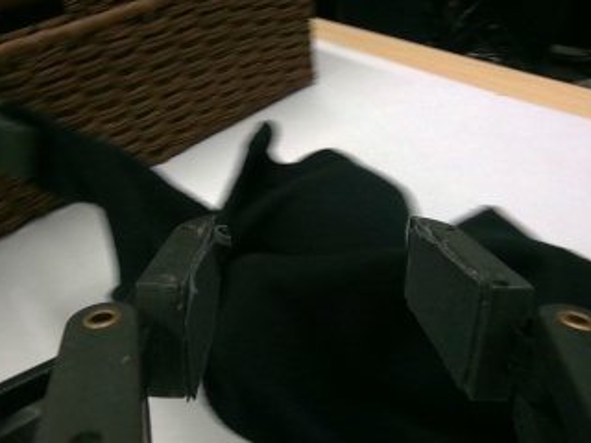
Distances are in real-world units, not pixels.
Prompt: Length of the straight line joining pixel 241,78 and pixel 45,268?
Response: about 0.221 metres

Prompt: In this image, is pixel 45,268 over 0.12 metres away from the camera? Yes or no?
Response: yes

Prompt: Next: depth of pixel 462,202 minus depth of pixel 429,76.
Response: about -0.135 metres

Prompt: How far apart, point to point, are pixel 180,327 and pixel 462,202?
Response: about 0.257 metres

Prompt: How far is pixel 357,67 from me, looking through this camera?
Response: about 0.444 metres

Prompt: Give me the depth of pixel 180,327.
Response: about 0.068 metres

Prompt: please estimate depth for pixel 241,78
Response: about 0.356 metres

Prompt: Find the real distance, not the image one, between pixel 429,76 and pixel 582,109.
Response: about 0.145 metres

